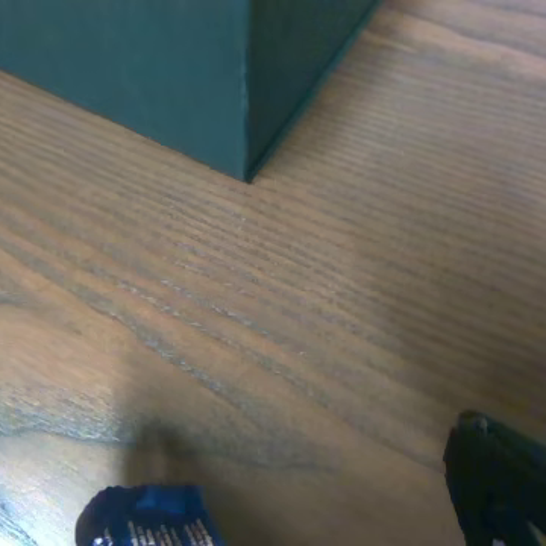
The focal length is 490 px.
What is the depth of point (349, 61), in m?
0.22
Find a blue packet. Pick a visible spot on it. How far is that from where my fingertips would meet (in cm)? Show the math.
Where the fingertips would meet: at (203, 451), depth ≈ 9.5 cm
Blue packet: at (150, 514), depth ≈ 11.9 cm
Forward = object depth - fingertip depth = 11.9 - 9.5 = 2.4 cm
Right of the fingertips ≈ -1.3 cm
Down from the fingertips ≈ 2.4 cm
Straight-line distance = √(forward² + right² + down²) = √(2.4² + (-1.3)² + 2.4²) = 3.6 cm
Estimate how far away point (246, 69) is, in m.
0.14
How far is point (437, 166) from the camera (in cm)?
18.7
